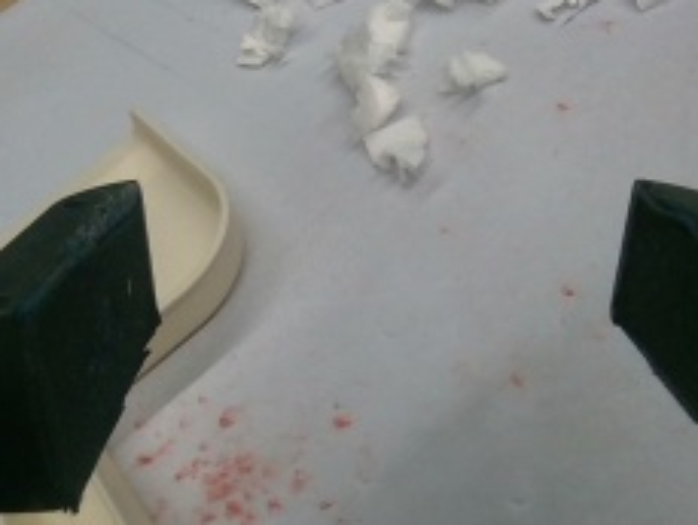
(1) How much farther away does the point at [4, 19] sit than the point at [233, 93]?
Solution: 99 millimeters
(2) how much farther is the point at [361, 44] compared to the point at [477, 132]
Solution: 45 millimeters
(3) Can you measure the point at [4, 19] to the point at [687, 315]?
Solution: 393 millimeters
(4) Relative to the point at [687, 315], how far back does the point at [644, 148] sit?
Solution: 106 millimeters
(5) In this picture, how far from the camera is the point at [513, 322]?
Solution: 175 millimeters
